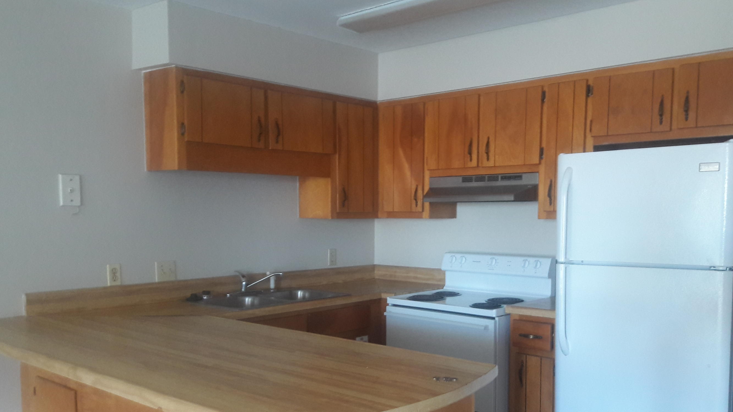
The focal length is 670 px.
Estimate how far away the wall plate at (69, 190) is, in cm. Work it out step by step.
Opposite edges: (69, 174), (69, 205)
Actual span ≈ 15.4 cm
Apparent span = 205 - 174 = 31 px
Depth = focal length · actual span / apparent span = 670 · 15.4 / 31 = 332.8 cm
